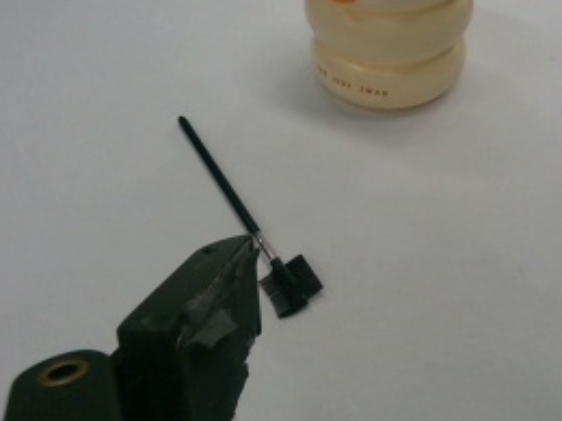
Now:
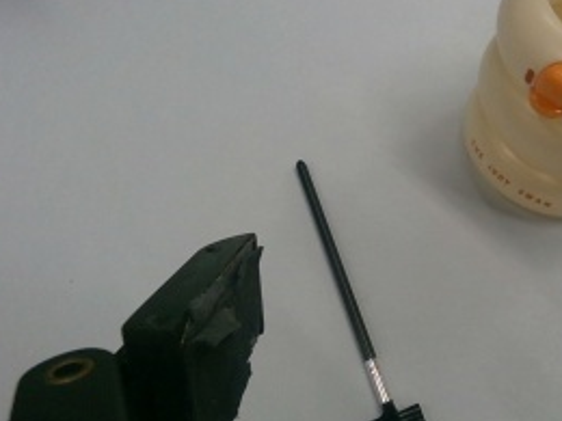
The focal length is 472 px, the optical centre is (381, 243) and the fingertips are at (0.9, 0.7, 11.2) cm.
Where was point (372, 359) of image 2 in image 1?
[257, 232]
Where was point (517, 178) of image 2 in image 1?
[356, 78]
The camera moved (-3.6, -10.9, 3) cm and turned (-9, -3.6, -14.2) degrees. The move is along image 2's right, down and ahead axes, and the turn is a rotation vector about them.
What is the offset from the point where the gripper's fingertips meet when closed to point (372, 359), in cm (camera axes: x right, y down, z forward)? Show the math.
Match in image 1: (257, 232)
Lens distortion: small
Without the rotation = (257, 232) rotated by (9, 3.6, 14.2) degrees = (301, 131)
Disparity in y = 131 - 359 = -228 px
Pixels from centre = 131 - 243 = -112 px
Depth = (focal length * move down - pixels from centre * move ahead) / disparity = (472 * (-10.9) - (-112) * 3) / (-228) = (-5144.8 - (-336)) / (-228) = -4808.8 / (-228) = 21.1 cm
Right of the camera = (x - centre x) * depth / focal length = (372 - 381) * 21.1 / 472 = -0.4 cm
Down from the camera = (y - centre y) * depth / focal length = (359 - 243) * 21.1 / 472 = 5.2 cm
From the fingertips = (right, down, depth) - fingertips = (-0.4, 5.2, 21.1) - (0.9, 0.7, 11.2) = (-1.3, 4.5, 9.9) cm
Between the fingers? no
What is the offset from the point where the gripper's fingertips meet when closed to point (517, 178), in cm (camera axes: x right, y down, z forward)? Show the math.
Match in image 1: (356, 78)
Lens distortion: small
Without the rotation = (356, 78) rotated by (9, 3.6, 14.2) degrees = (439, -8)
Disparity in y = -8 - 178 = -186 px
Pixels from centre = -8 - 243 = -251 px
Depth = (focal length * move down - pixels from centre * move ahead) / disparity = (472 * (-10.9) - (-251) * 3) / (-186) = (-5144.8 - (-753)) / (-186) = -4391.8 / (-186) = 23.6 cm
Right of the camera = (x - centre x) * depth / focal length = (517 - 381) * 23.6 / 472 = 6.8 cm
Down from the camera = (y - centre y) * depth / focal length = (178 - 243) * 23.6 / 472 = -3.2 cm
From the fingertips = (right, down, depth) - fingertips = (6.8, -3.2, 23.6) - (0.9, 0.7, 11.2) = (5.9, -3.9, 12.4) cm
Between the fingers? no
